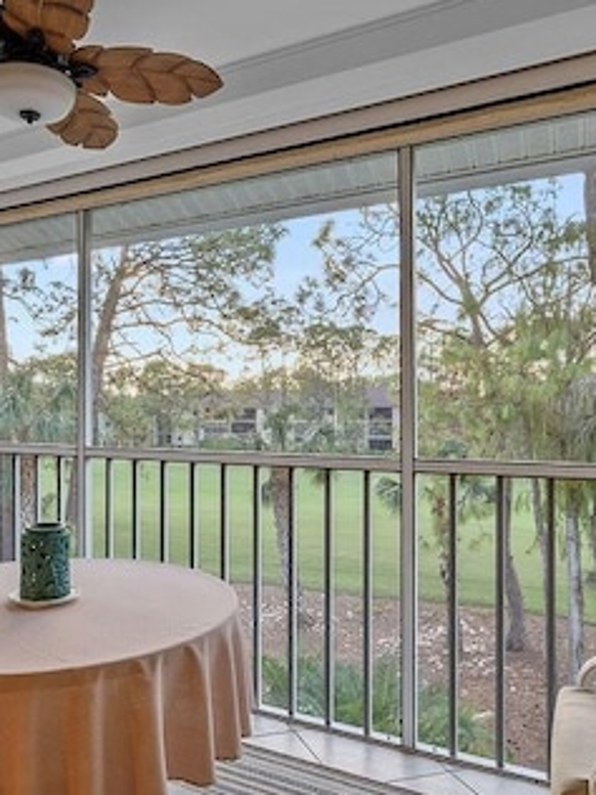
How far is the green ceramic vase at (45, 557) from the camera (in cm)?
186.9
